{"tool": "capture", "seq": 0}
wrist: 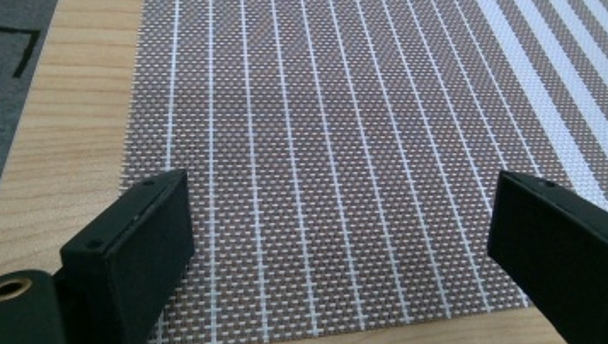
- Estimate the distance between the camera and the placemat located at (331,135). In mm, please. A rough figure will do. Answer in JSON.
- {"estimate_mm": 128}
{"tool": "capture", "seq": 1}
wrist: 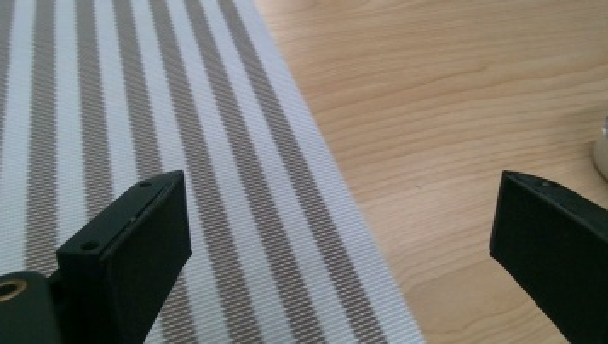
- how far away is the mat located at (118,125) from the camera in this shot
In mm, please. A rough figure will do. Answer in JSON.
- {"estimate_mm": 188}
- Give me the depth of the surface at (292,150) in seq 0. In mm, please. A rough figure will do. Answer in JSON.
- {"estimate_mm": 123}
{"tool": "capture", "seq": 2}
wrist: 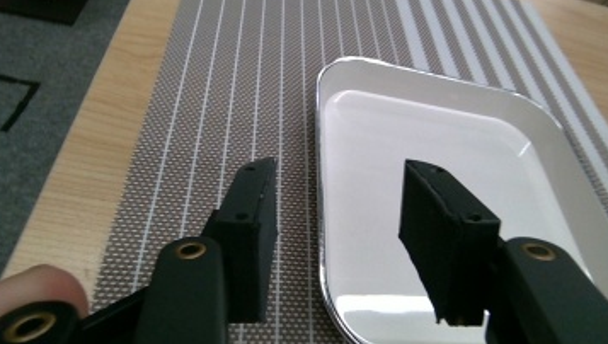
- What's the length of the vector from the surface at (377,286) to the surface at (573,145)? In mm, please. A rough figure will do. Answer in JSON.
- {"estimate_mm": 158}
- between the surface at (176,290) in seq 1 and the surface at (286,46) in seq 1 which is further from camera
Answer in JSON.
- {"estimate": "surface at (286,46) in seq 1"}
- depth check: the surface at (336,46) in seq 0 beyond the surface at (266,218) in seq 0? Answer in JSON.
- {"estimate": true}
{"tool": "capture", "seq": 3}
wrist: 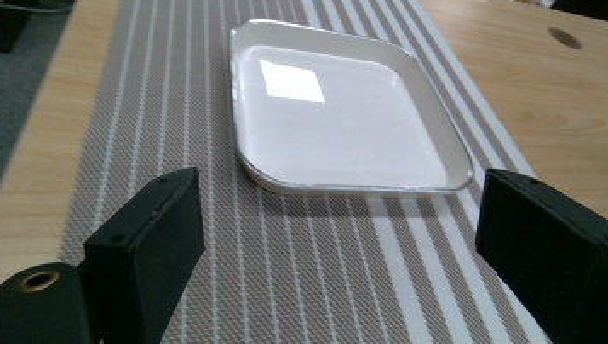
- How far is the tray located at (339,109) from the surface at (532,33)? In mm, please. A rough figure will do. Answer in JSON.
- {"estimate_mm": 351}
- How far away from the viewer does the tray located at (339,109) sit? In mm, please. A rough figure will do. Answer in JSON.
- {"estimate_mm": 260}
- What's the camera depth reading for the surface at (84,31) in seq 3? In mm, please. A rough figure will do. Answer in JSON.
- {"estimate_mm": 241}
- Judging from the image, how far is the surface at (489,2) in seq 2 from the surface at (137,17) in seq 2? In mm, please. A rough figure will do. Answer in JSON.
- {"estimate_mm": 288}
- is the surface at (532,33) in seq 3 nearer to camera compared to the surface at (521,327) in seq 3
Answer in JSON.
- {"estimate": false}
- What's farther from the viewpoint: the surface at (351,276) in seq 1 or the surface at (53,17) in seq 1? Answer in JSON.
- {"estimate": "surface at (53,17) in seq 1"}
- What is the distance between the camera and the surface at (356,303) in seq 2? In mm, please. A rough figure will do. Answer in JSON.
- {"estimate_mm": 146}
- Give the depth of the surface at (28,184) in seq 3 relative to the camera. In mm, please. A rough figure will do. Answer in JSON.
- {"estimate_mm": 171}
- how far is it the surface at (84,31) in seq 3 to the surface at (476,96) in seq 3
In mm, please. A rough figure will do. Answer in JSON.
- {"estimate_mm": 308}
